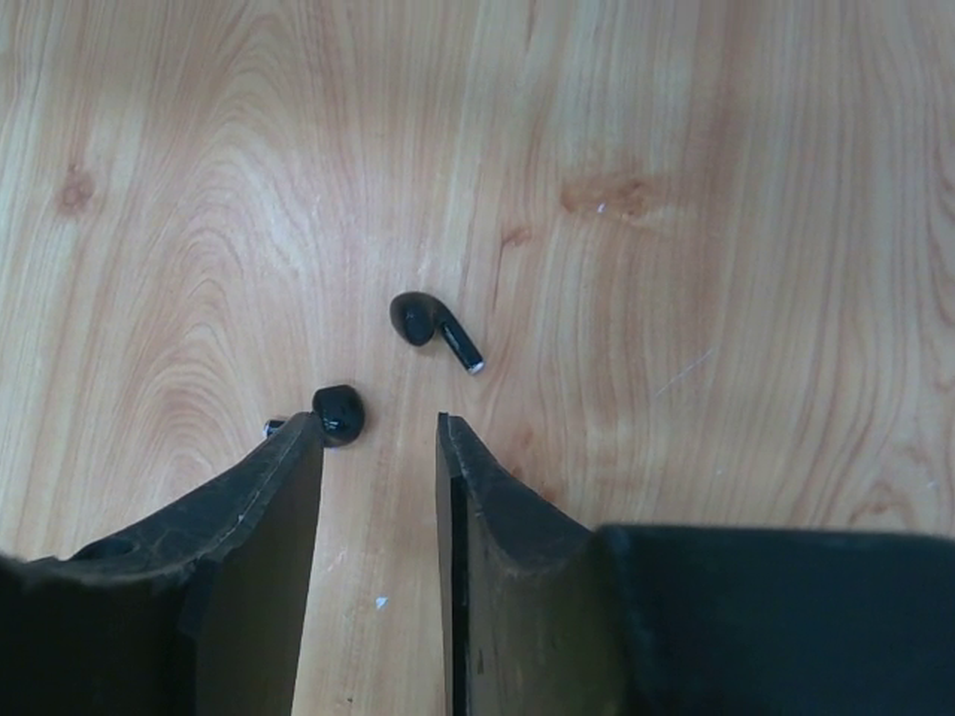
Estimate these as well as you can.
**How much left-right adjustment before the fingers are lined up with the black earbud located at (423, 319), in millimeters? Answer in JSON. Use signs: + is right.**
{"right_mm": 13}

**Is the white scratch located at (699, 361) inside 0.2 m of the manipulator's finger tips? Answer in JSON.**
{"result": true}

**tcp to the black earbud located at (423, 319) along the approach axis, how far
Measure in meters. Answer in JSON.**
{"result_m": 0.042}

